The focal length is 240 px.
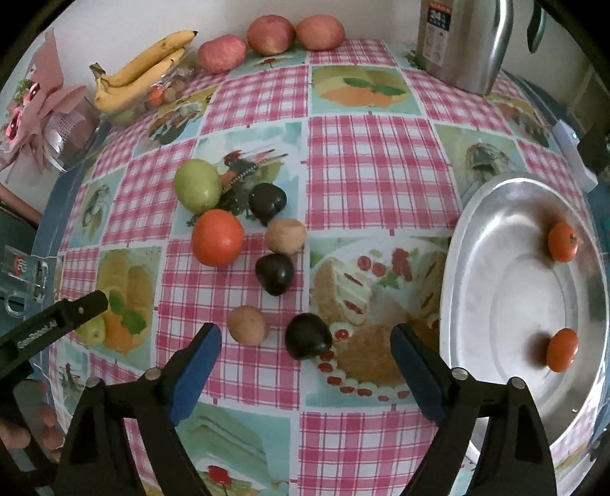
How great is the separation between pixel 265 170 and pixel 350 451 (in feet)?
0.725

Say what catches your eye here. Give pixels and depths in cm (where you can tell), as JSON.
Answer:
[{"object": "orange tomato", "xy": [217, 237], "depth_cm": 13.8}, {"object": "brown fruit", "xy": [247, 324], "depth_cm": 12.9}, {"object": "dark plum", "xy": [308, 336], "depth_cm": 12.4}, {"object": "steel thermos", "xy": [461, 41]}, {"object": "pink gift bouquet", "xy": [38, 114]}, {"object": "silver plate", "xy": [495, 228], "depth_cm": 13.6}]

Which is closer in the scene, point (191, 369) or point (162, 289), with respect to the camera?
point (191, 369)

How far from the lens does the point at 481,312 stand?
0.412 ft

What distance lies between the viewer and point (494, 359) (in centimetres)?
11.5

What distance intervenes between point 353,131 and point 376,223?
0.093 m

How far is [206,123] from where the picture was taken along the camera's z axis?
21.7 centimetres

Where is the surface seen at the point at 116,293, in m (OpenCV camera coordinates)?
(-0.188, 0.031, 0.177)

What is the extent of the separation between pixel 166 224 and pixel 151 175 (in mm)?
82

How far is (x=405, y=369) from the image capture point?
88 millimetres

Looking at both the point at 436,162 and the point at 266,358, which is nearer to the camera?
the point at 266,358

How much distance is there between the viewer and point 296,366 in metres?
0.138

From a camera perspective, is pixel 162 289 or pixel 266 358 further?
pixel 162 289

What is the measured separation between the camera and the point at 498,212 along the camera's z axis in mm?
132

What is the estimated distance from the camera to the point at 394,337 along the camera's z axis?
10.2 centimetres

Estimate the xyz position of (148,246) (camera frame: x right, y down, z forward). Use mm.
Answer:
(-145, -15, 183)

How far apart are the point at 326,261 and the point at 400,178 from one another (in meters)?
0.088

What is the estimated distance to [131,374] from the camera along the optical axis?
0.495 ft
